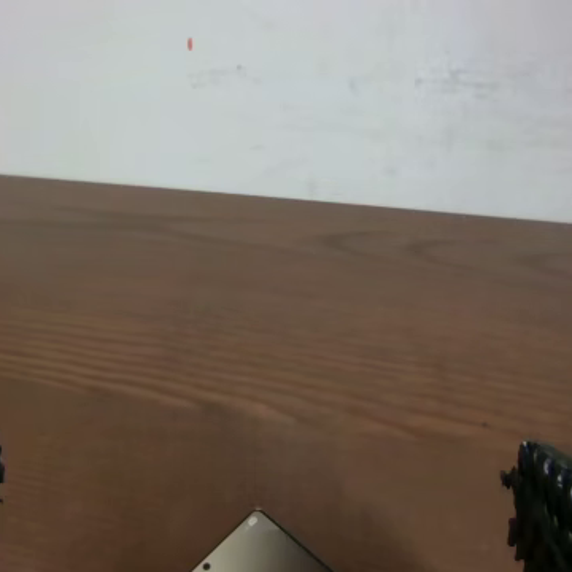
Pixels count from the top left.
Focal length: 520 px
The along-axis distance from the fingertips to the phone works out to 92 mm.
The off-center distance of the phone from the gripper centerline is 3 mm left.
